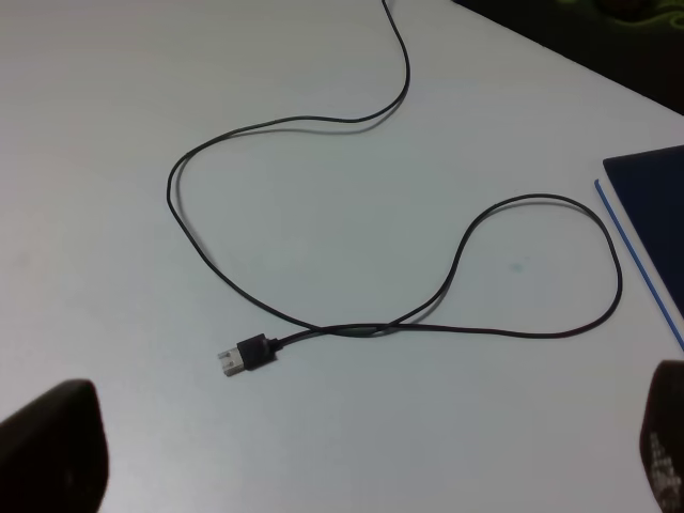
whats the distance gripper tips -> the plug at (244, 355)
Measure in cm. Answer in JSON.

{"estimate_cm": 24.1}

